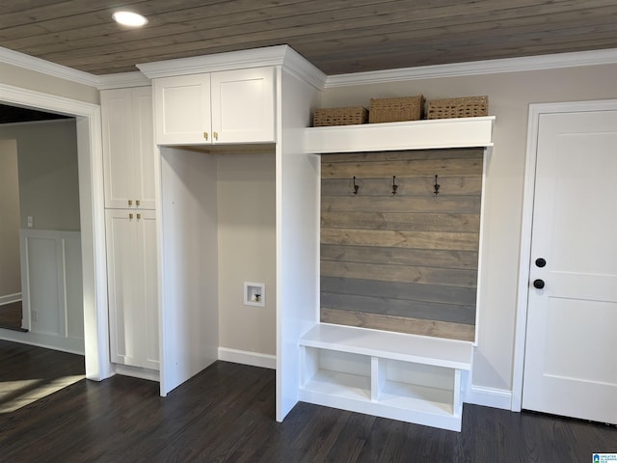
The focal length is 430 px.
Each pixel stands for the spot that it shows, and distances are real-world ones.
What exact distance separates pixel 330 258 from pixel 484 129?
1.39 m

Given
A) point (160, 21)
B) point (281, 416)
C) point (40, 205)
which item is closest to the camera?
point (160, 21)

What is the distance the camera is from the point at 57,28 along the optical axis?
229 centimetres

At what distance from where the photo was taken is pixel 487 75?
2859mm

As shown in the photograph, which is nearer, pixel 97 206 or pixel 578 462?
pixel 578 462

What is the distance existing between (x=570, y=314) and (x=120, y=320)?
129 inches

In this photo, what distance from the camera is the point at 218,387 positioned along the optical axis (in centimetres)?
331

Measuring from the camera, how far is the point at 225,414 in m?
2.93

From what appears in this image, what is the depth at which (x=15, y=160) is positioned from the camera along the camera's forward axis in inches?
225

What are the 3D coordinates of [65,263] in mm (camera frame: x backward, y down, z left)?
(-4023, 302, 2279)

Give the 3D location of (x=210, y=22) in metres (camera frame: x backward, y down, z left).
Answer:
(-2.19, -1.07, 0.50)

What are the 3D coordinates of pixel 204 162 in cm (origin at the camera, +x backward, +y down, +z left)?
(-349, -56, 84)

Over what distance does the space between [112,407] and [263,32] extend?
2.66 metres

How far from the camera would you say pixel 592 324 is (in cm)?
278

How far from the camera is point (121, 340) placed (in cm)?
345

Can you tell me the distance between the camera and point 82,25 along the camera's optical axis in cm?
226

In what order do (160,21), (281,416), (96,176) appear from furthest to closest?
1. (96,176)
2. (281,416)
3. (160,21)

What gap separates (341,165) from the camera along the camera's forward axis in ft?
10.4

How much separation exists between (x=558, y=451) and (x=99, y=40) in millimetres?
3578

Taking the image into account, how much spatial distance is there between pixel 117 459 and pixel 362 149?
2378 millimetres

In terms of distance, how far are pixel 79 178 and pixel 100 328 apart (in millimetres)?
1190

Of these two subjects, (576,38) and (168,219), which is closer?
(576,38)

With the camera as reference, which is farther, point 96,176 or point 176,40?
point 96,176
